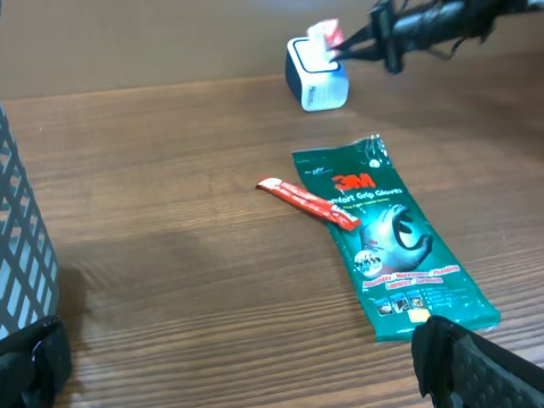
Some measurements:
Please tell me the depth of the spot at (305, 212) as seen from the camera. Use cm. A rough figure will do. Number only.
49
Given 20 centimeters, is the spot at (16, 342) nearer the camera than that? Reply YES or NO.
YES
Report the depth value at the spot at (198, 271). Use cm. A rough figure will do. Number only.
41
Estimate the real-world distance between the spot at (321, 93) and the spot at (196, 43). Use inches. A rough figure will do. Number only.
10
